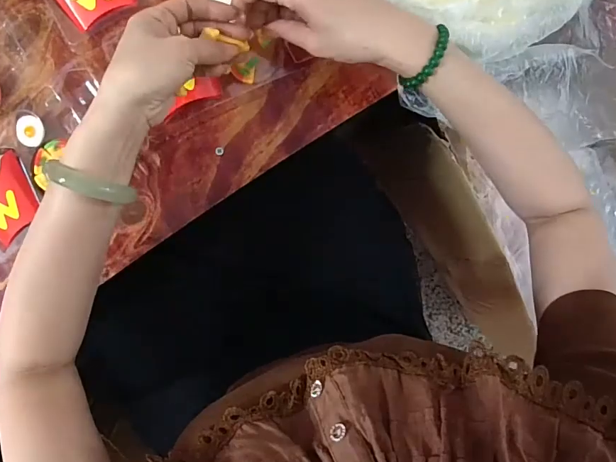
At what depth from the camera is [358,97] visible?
0.404 m

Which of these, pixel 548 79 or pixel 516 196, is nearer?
pixel 516 196

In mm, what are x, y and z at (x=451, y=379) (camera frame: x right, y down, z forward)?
(99, 96, 268)

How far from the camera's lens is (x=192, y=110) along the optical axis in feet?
1.254

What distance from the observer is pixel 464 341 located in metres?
1.184

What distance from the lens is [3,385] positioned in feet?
0.818

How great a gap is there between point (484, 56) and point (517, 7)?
2.90 inches

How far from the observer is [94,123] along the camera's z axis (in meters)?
0.252

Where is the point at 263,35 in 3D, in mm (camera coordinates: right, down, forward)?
(-33, -169, 349)

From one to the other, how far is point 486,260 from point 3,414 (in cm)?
67.7

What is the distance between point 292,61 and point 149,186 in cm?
17.6

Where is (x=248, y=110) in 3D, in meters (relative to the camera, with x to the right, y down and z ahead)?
(-0.053, -0.112, 0.392)

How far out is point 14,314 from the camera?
0.250 metres

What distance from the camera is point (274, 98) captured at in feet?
1.293

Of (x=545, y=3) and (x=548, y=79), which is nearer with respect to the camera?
(x=545, y=3)

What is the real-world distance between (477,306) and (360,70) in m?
0.608

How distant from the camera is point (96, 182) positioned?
26.8cm

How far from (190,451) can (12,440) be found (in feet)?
0.434

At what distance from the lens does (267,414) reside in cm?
26.5

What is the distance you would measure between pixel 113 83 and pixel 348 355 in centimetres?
23.6
